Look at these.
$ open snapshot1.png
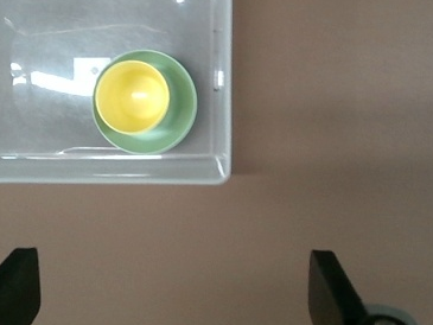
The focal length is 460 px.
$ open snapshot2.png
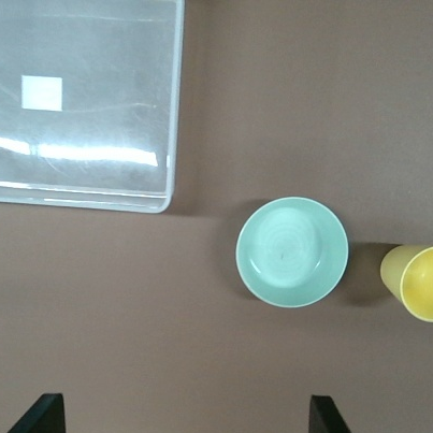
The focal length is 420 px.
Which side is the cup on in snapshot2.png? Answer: Right
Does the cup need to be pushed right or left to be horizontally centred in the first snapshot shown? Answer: Right
